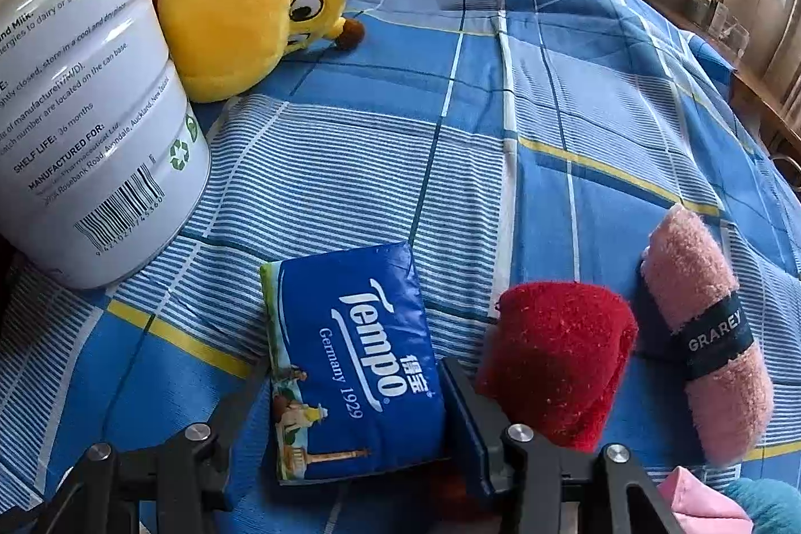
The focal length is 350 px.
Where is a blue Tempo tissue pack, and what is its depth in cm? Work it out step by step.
Pixel: (348, 329)
Endpoints: (272, 373), (434, 353)
Apparent span = √((434 - 272)² + (373 - 353)²) = 163 px
Real span ≈ 4.7 cm
Distance from the camera = focal length · real span / apparent span = 350 · 4.7 / 163 = 10.1 cm
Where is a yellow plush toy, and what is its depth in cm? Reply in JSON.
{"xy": [240, 16], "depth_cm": 13.5}
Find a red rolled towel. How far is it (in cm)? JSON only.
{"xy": [559, 358], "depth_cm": 7.9}
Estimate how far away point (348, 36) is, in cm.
21.1
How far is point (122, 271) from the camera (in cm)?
13.7
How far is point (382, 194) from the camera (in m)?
0.156
